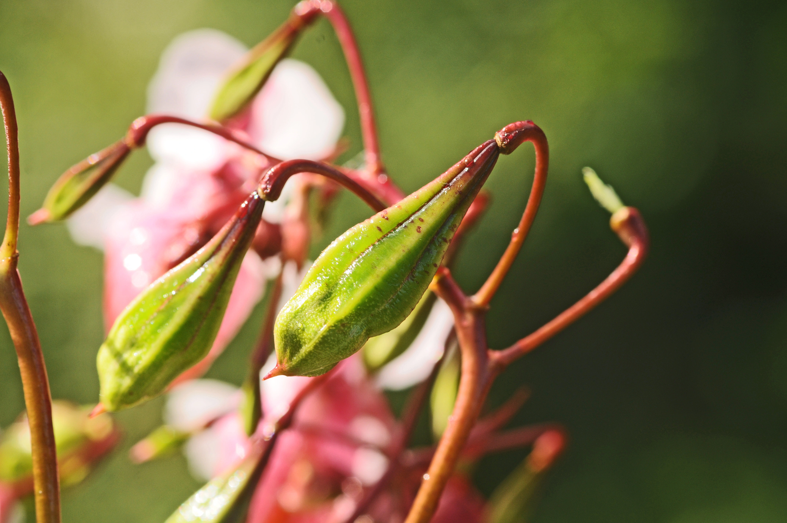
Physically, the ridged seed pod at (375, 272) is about 2.2 cm in length.
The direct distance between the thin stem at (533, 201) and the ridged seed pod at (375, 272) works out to 1.4 cm.
